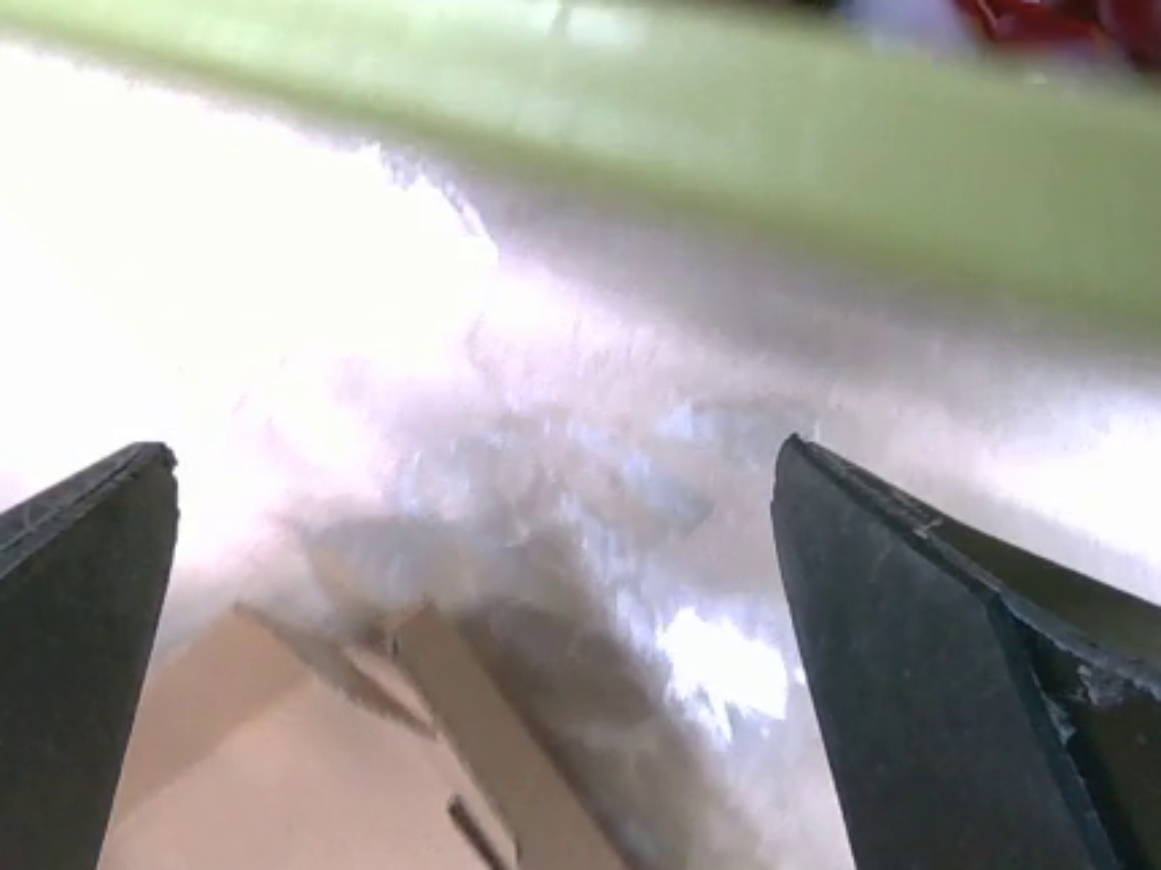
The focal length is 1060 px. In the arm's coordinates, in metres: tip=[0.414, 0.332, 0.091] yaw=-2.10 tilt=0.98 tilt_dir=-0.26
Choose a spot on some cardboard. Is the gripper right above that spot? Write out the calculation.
Cardboard: at (335, 806)
Going straight down, the gripper lands at: (601, 441)
Gap right in the image ≈ -0.064 m
Gap up in the image ≈ -0.084 m
Image right, in the arm's axes = (cos(yaw), sin(yaw)) = (cos(-2.10), sin(-2.10)) = (-0.505, -0.863)
Image up, in the arm's axes = (-sin(yaw), cos(yaw)) = (0.863, -0.505)
Move = gap right × image right + gap up × image up = -0.064 × (-0.505, -0.863) + (-0.084) × (0.863, -0.505) = (-0.040, 0.098) m
Goal = tip + move = (0.414, 0.332) + (-0.040, 0.098) = (0.374, 0.430) m
Distance to move = √((-0.040)² + 0.098²) = 0.106 m
Lined up (within 0.02 m)? 0.106 ≥ 0.02, so no
